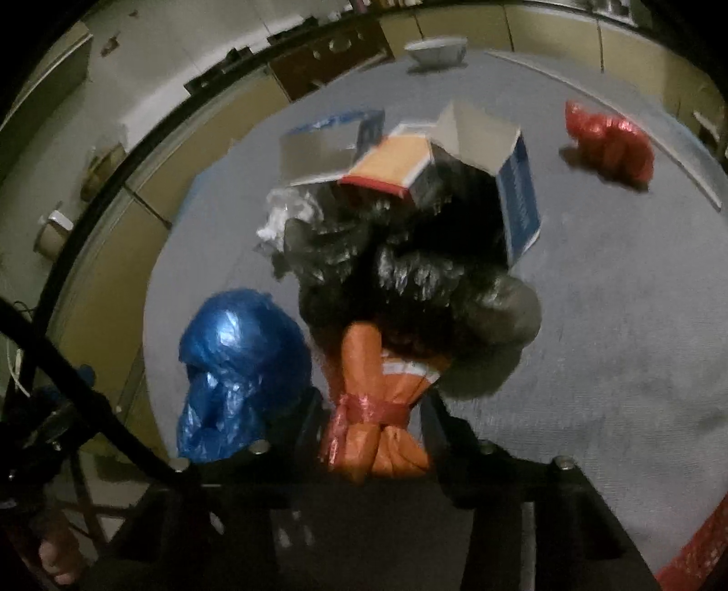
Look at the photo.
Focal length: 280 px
Measured from the camera, the point at (402, 256) is 0.10 m away.
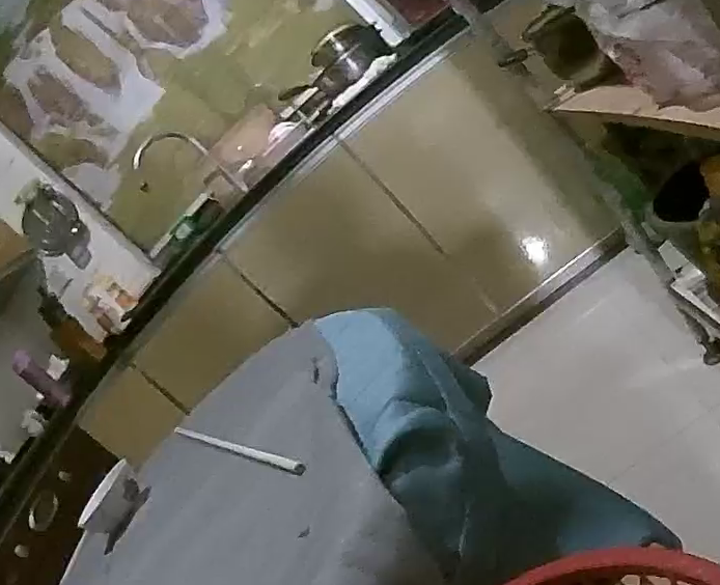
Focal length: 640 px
Measured from the camera, the point at (114, 240) is 2.24 m away.
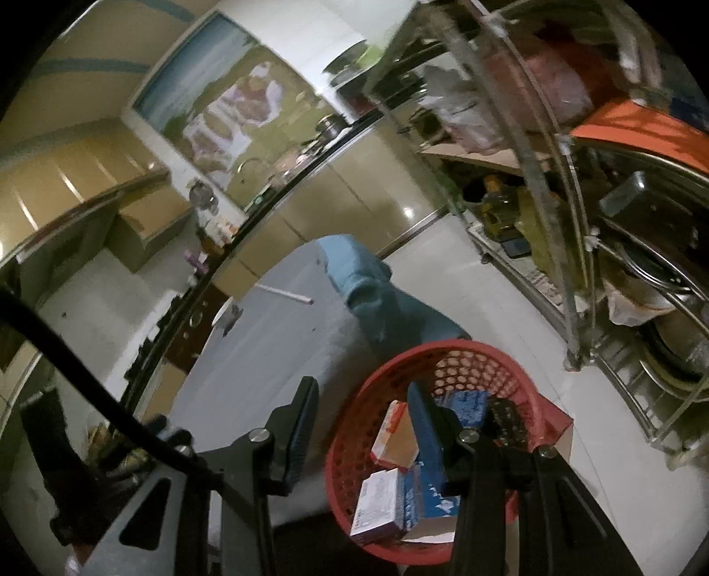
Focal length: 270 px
Measured from the camera, the point at (459, 226) is 1.43 m away.
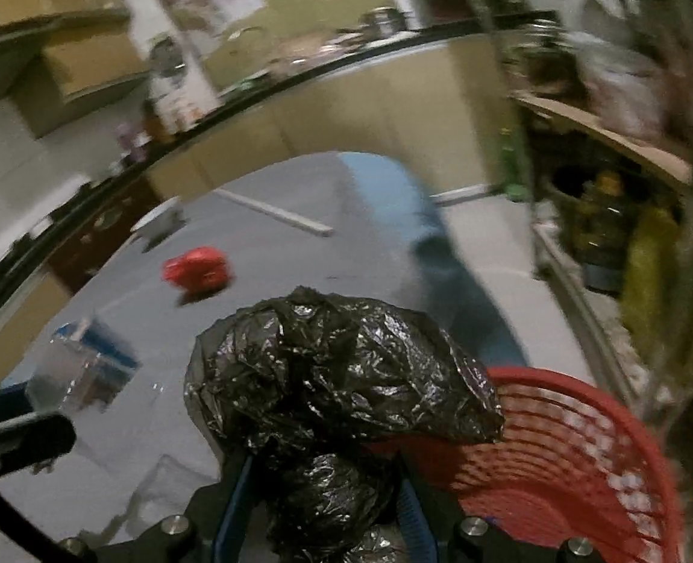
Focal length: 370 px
Measured from the camera, the point at (129, 113) is 1.84 m away.
